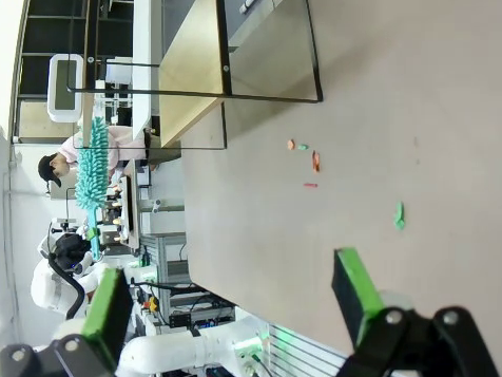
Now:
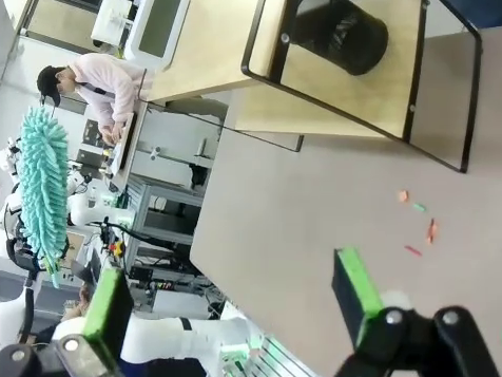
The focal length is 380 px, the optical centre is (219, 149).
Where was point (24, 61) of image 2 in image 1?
[25, 166]
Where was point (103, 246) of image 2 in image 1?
[142, 308]
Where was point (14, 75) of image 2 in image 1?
[20, 182]
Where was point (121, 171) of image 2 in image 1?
[132, 232]
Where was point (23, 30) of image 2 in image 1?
[15, 138]
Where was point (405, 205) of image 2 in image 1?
[294, 150]
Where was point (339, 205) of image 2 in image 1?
[258, 176]
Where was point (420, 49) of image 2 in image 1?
[221, 20]
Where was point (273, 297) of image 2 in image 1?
[244, 278]
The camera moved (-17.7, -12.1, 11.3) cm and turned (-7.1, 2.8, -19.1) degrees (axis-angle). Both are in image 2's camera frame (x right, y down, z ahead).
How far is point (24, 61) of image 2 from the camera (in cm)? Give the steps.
Same point in image 1: (25, 166)
Lens distortion: too large to triangulate
Depth by eye ≈ 515.6 cm
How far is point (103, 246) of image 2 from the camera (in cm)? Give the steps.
Same point in image 1: (142, 308)
Lens distortion: too large to triangulate
Depth by eye ≈ 262.0 cm
